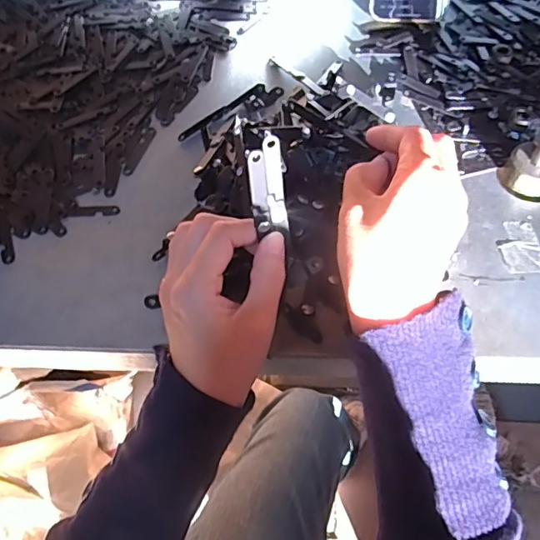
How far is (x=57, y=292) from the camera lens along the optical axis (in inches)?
13.63

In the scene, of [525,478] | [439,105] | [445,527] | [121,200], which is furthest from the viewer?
[525,478]

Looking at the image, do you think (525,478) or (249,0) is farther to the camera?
(525,478)

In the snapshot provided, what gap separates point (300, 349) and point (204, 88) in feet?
0.835

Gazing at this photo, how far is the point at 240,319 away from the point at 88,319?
0.122 m

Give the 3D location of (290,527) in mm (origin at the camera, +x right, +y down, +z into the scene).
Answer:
(21, 264, 523)

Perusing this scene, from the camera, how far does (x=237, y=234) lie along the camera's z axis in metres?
0.273

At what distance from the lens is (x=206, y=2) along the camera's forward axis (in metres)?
0.523

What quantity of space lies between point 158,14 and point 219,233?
1.114ft

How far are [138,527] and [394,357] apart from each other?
18.5 cm

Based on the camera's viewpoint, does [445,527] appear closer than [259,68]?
Yes

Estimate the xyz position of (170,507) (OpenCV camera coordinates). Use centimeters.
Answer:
(-6.0, 14.4, 31.0)

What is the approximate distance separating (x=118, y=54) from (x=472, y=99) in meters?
0.317

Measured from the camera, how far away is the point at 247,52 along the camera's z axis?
47.5 centimetres

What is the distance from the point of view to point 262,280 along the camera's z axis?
10.81 inches

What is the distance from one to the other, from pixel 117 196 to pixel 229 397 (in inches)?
7.61

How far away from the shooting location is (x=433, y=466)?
10.00 inches

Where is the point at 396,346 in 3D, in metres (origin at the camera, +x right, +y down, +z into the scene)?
(0.063, 0.038, 0.255)

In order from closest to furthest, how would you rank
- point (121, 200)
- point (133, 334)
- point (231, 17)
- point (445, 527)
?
point (445, 527)
point (133, 334)
point (121, 200)
point (231, 17)

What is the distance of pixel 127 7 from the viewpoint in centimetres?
51.1

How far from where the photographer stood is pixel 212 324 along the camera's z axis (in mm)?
266

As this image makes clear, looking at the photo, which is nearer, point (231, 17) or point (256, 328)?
point (256, 328)

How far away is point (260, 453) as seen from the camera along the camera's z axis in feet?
1.891
